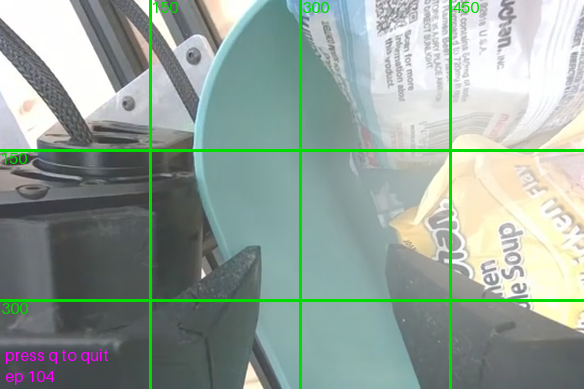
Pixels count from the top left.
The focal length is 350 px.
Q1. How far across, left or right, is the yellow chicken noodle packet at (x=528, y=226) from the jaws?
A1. I'd say 7.7 cm to the right.

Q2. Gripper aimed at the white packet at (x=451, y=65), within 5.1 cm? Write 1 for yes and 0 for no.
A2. 0

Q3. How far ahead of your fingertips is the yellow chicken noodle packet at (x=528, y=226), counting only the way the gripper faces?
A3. 2.1 cm more.

